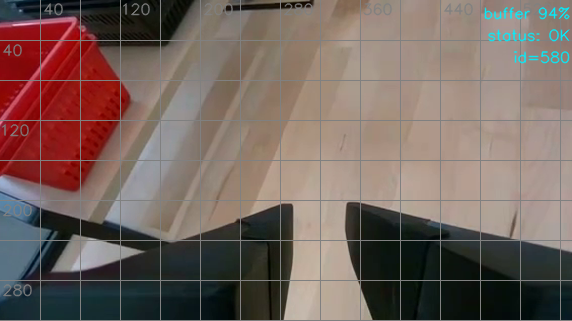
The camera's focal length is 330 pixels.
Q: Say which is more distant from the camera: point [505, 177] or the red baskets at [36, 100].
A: Point [505, 177].
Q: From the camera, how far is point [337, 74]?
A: 41.5 cm.
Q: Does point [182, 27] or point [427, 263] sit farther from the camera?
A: Point [182, 27].
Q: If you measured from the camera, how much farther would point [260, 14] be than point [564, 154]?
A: 24.2 cm.
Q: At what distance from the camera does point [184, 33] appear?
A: 30.3 cm.
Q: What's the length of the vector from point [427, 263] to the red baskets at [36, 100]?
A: 22.2 cm.
